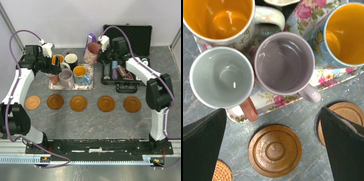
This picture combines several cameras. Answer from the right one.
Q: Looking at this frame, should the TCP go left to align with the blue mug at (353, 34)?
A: nope
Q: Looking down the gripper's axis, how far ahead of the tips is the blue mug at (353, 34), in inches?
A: Something like 6.4 in.
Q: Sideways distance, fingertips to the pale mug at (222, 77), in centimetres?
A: Best guess: 9.4 cm to the left.
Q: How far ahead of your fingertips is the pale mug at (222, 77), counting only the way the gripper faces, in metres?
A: About 0.130 m, forward only.
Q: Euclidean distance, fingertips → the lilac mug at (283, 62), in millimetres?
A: 180 mm in a straight line.
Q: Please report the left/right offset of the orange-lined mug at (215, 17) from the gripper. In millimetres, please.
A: From here, 101 mm to the left.
